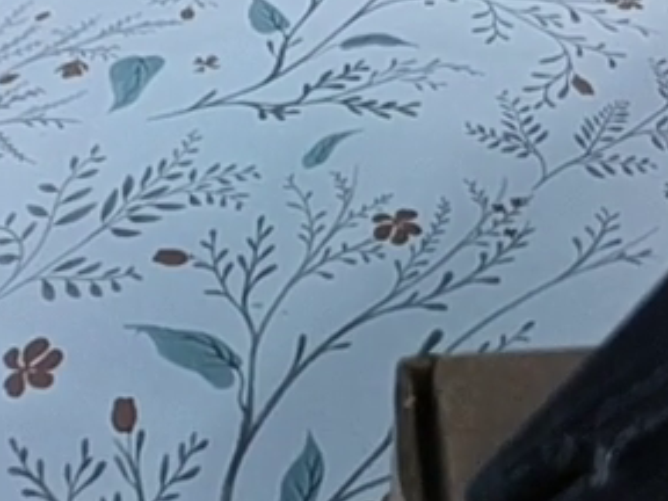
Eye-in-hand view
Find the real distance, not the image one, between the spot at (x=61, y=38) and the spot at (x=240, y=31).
~7.0 cm
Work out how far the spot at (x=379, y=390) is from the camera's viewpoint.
~18.2 cm
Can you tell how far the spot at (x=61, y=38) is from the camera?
~28.7 cm
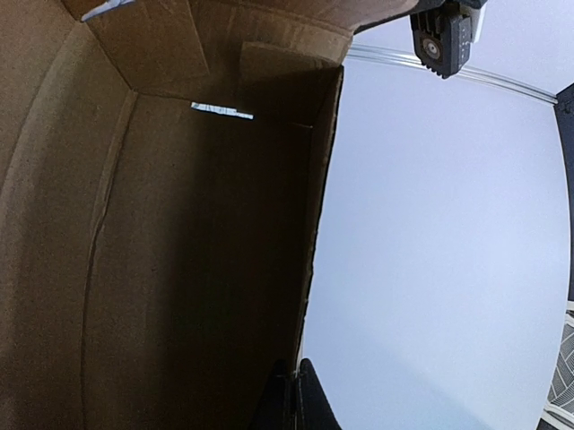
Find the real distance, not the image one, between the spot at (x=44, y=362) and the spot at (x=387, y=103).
~81.4 cm
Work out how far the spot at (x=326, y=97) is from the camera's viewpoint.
~11.1 cm
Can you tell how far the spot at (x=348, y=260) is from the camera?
~68.7 cm
